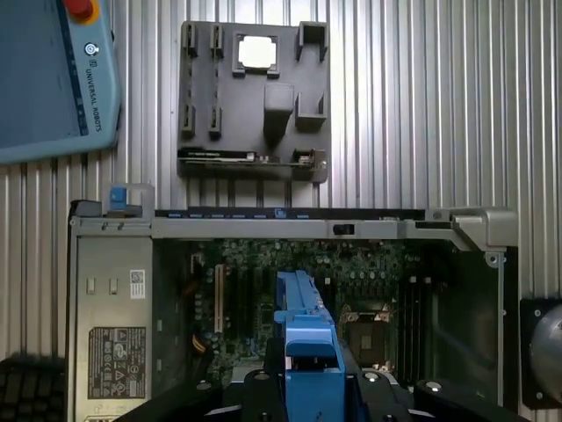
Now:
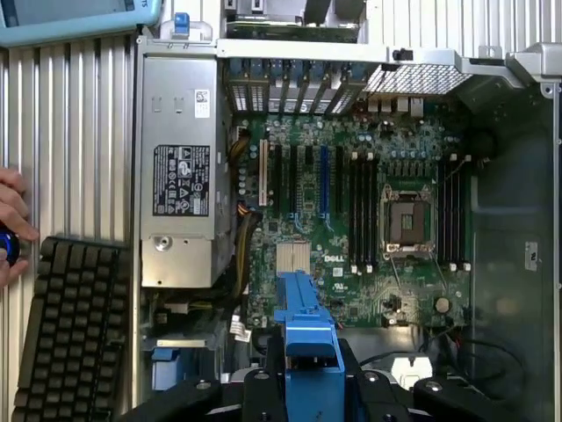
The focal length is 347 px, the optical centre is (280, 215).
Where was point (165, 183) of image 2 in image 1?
[100, 365]
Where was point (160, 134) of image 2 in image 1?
[95, 317]
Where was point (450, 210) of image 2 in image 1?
[410, 329]
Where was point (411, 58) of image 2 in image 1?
[352, 232]
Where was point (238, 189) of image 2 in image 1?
[194, 315]
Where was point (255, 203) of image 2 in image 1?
[211, 329]
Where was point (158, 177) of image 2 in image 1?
[93, 359]
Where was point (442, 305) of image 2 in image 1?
out of view
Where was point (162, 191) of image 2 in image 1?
[98, 373]
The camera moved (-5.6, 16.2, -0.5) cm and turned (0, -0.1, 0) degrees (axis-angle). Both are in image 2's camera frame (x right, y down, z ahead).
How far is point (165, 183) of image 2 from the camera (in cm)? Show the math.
Match in image 1: (100, 365)
Lens distortion: small
Corrected for the turn = (100, 365) rotated by (0, 0.1, 0) degrees = (101, 365)
Disparity in y = 365 - 183 = 182 px
Pixels from centre = 365 - 215 = 150 px
Depth = (focal length × move down - pixels from centre × move ahead) / disparity = (347 × 16.2 - 150 × (-0.5)) / 182 = (5621.4 - (-75)) / 182 = 5696.4 / 182 = 31.3 cm
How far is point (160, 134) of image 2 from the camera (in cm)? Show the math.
Match in image 1: (95, 317)
Lens distortion: small
Corrected for the turn = (95, 317) rotated by (0, 0.1, 0) degrees = (96, 317)
Disparity in y = 317 - 134 = 183 px
Pixels from centre = 317 - 215 = 102 px
Depth = (focal length × move down - pixels from centre × move ahead) / disparity = (347 × 16.2 - 102 × (-0.5)) / 183 = (5621.4 - (-51)) / 183 = 5672.4 / 183 = 31.0 cm
